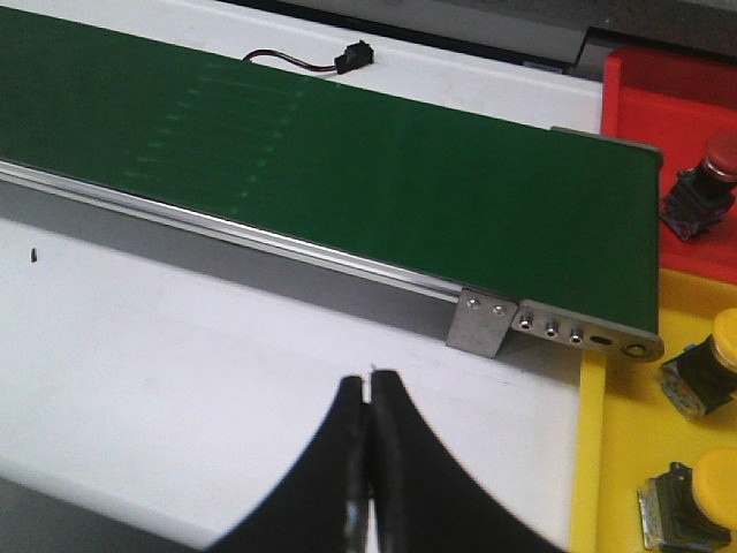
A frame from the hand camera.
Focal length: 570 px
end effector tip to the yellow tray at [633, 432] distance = 29 centimeters.
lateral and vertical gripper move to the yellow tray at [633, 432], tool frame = The gripper should go 16 centimeters to the right and 15 centimeters down.
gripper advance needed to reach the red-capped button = 30 centimeters.
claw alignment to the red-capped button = Right: 24 centimeters; up: 1 centimeter.
